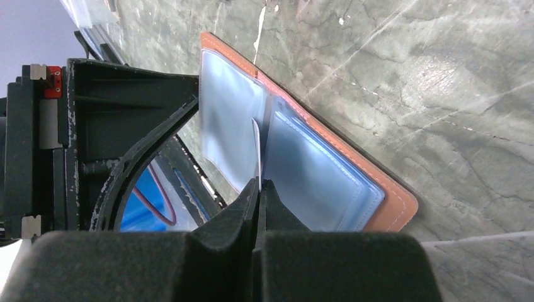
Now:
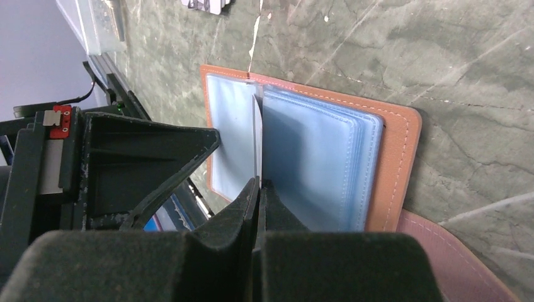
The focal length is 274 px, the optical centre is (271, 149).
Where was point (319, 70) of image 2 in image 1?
[331, 75]
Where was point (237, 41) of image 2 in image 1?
[240, 30]
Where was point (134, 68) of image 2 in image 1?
[129, 41]
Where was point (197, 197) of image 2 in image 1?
[202, 178]
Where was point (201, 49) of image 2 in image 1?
[201, 32]
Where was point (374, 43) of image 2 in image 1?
[394, 56]
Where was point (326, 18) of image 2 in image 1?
[341, 21]
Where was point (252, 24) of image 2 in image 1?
[257, 15]
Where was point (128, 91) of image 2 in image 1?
[124, 64]
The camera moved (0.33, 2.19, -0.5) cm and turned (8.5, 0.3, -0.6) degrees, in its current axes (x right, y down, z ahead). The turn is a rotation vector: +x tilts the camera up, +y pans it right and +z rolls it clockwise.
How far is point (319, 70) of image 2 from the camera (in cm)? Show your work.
In image 1: (331, 75)
Lens distortion: small
Corrected for the turn = (331, 75) rotated by (-8.5, -0.3, 0.6) degrees = (328, 118)
Shift in y = 118 - 70 = 48 px
Pixels from centre = 118 - 149 = -31 px
Depth = (focal length × move down - pixels from centre × move ahead) / shift = (274 × 2.19 - (-31) × (-0.5)) / 48 = (600.06 - 15.5) / 48 = 584.56 / 48 = 12.2 cm
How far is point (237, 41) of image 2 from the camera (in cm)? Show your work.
In image 1: (240, 30)
Lens distortion: small
Corrected for the turn = (240, 30) rotated by (-8.5, -0.3, 0.6) degrees = (241, 75)
Shift in y = 75 - 41 = 34 px
Pixels from centre = 75 - 149 = -74 px
Depth = (focal length × move down - pixels from centre × move ahead) / shift = (274 × 2.19 - (-74) × (-0.5)) / 34 = (600.06 - 37) / 34 = 563.06 / 34 = 16.6 cm
